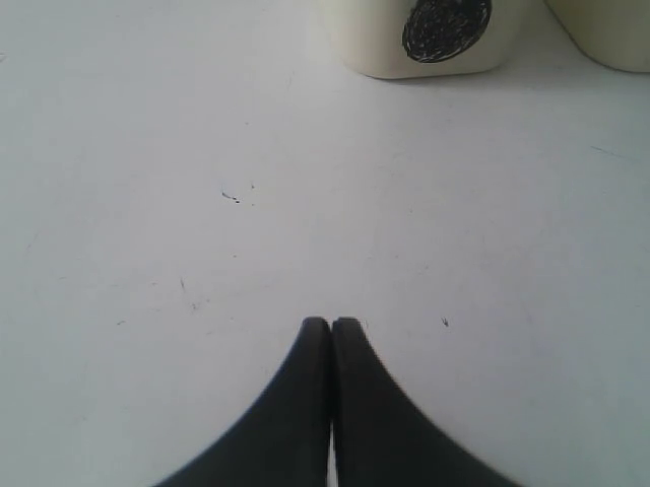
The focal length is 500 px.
### Would you say the point at (403, 192) is behind the circle bin at (436, 42), depth-wise, from the camera's view?
1. No 2. Yes
1. No

### Estimate the distance from the camera to the point at (237, 267).
1. 26.7 centimeters 2. 110.7 centimeters 3. 54.4 centimeters
1. 26.7 centimeters

### What depth does the camera see the point at (272, 396) at?
1. 8.2 centimeters 2. 4.9 centimeters 3. 2.9 centimeters
1. 8.2 centimeters

### Need depth of the point at (596, 198) from the camera.
1. 32.5 centimeters 2. 20.9 centimeters
1. 32.5 centimeters

### Please report the distance between the lens and the point at (179, 342).
1. 11.3 centimeters 2. 48.5 centimeters 3. 100.4 centimeters 4. 23.5 centimeters
4. 23.5 centimeters

### Looking at this photo, what's the depth of the point at (436, 44)?
1. 66.9 centimeters 2. 211.5 centimeters 3. 37.6 centimeters 4. 118.9 centimeters
3. 37.6 centimeters

